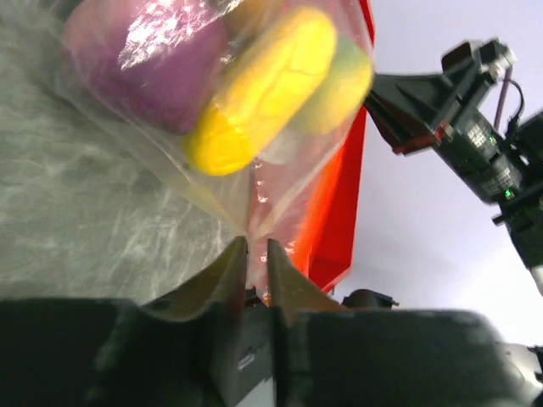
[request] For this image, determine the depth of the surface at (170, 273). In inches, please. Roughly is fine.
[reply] 10
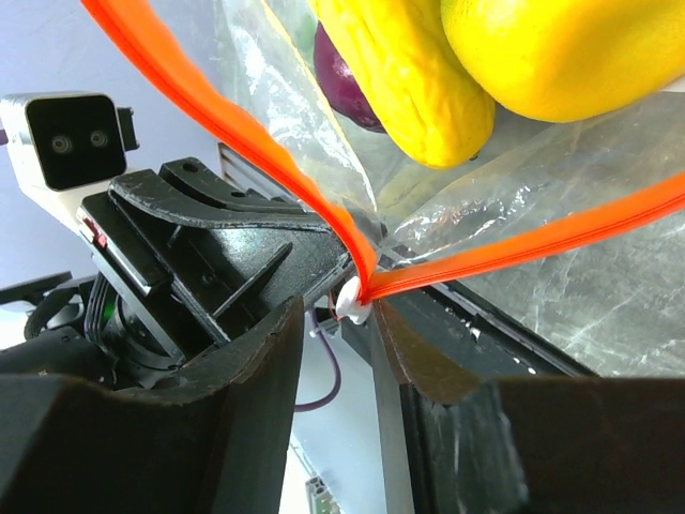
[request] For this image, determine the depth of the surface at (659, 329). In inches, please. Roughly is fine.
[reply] 7
